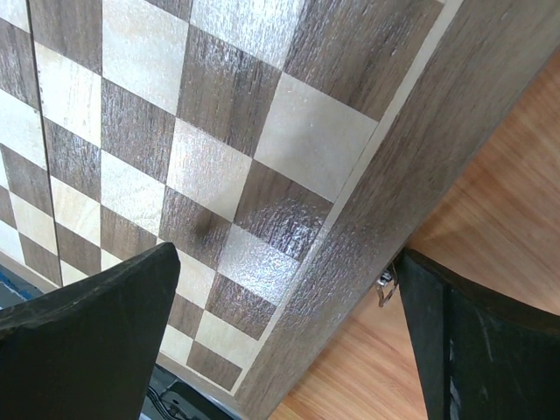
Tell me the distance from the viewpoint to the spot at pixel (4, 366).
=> 0.065 meters
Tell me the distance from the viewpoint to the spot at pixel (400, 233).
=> 0.131 meters
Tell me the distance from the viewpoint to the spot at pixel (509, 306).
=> 0.082 meters
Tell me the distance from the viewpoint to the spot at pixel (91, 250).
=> 0.215 meters
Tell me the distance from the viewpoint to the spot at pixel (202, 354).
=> 0.222 meters
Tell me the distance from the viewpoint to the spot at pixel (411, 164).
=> 0.118 meters
